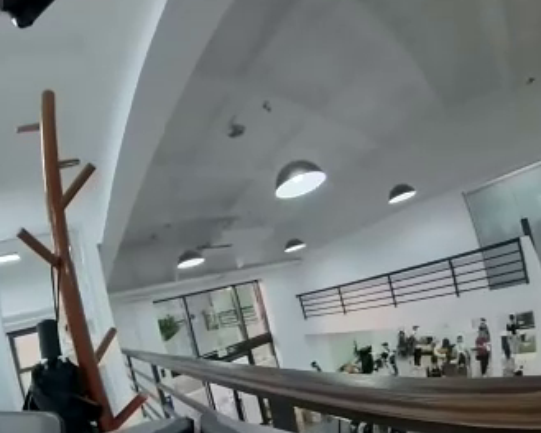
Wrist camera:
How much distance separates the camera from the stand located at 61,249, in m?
0.304 m

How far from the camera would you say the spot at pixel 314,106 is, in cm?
345.0 cm

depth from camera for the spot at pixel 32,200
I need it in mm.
2037 mm

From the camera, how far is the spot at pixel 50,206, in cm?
32.0 cm

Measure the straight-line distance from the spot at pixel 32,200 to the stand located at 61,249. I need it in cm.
288.1 cm

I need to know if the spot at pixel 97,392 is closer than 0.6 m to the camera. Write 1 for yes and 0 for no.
1

